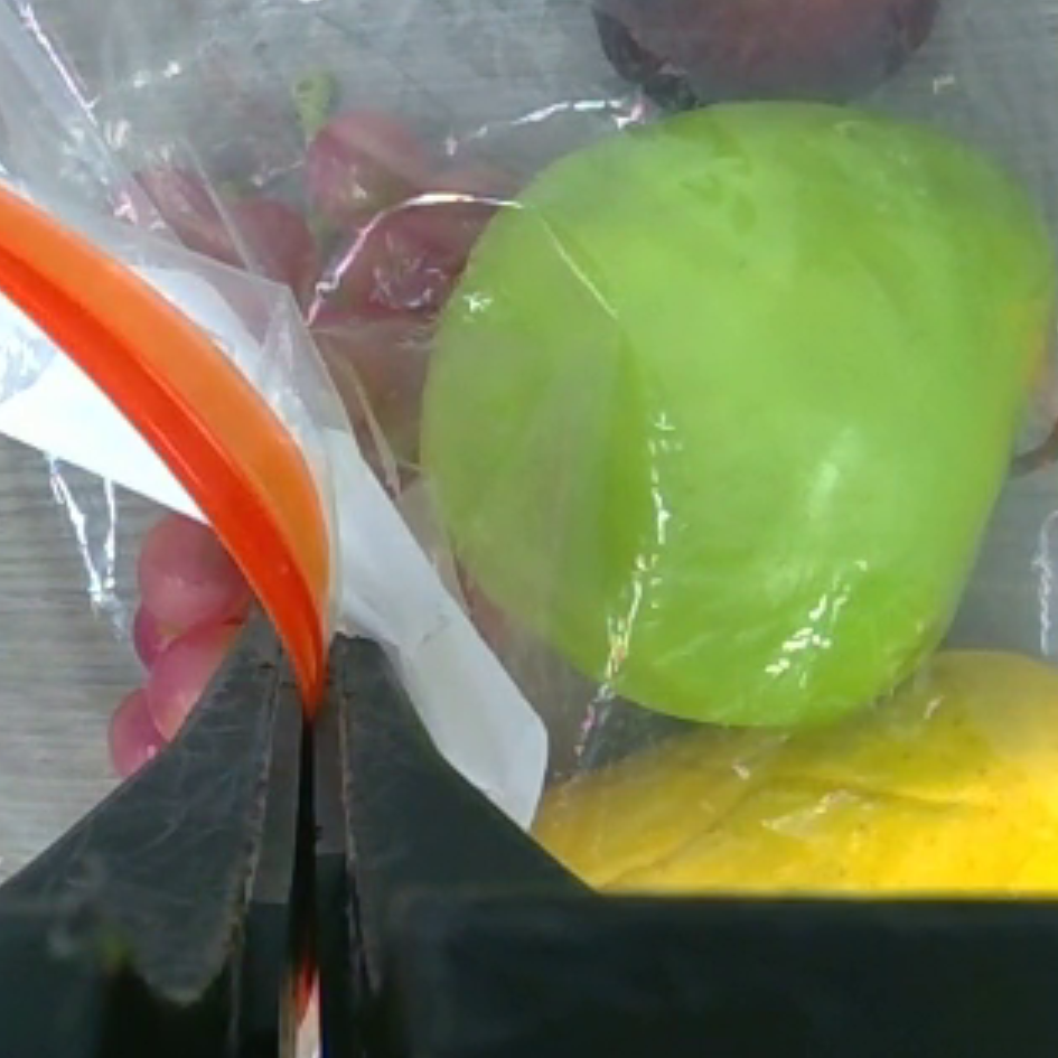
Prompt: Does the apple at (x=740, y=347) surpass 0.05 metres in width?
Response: yes

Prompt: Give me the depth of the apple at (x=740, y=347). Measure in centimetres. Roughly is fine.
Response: 16

